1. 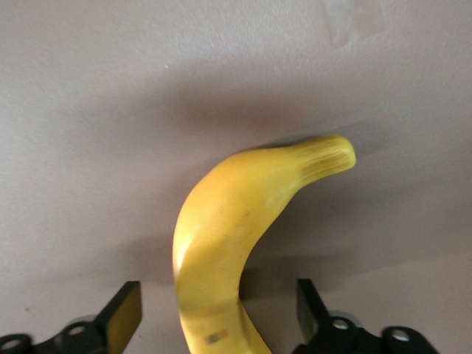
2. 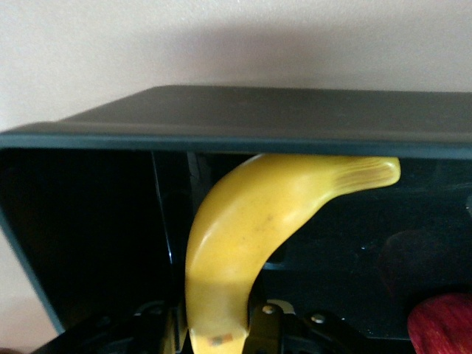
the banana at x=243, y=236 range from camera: 4.5 inches.
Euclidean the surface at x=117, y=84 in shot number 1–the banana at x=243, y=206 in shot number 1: 3.2 inches.
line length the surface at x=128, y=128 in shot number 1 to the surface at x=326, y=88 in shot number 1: 3.8 inches.
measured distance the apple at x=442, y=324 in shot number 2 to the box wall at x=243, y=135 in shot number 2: 8.7 inches.
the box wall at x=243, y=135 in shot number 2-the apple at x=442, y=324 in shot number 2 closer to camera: The box wall.
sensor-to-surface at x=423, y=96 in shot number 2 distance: 5.4 inches.
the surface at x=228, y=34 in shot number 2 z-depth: 5.8 inches.
